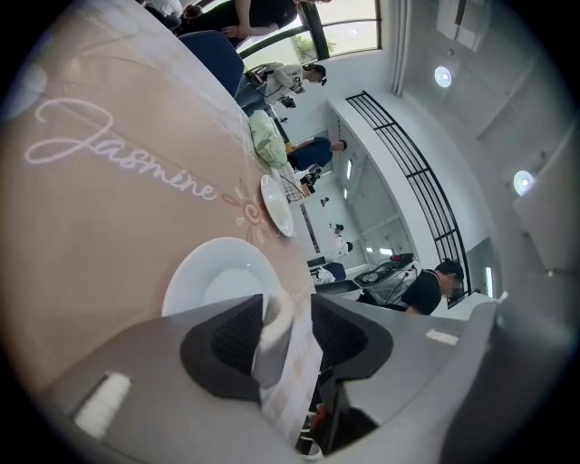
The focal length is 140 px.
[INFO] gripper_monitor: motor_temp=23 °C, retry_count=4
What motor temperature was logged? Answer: 23 °C
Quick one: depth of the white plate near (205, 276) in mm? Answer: Close to 87 millimetres.
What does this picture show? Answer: It is a tilted, wide-angle view past a gripper's dark jaws, showing a tan surface with white plates and the word "Jasmine" on it, with several people in a bright room behind.
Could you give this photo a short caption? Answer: A gripper reaches toward a tan table with white plates in a busy room.
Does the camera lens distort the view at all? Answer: Yes, it gives a strong fisheye effect, with curved lines and dark corners.
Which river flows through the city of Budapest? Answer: The Danube flows through Budapest.
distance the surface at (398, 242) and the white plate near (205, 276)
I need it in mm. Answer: Roughly 3974 millimetres in a straight line.
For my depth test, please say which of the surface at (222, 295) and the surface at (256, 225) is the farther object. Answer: I think the surface at (256, 225).
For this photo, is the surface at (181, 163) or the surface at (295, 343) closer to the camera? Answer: The surface at (181, 163), by the look of it.
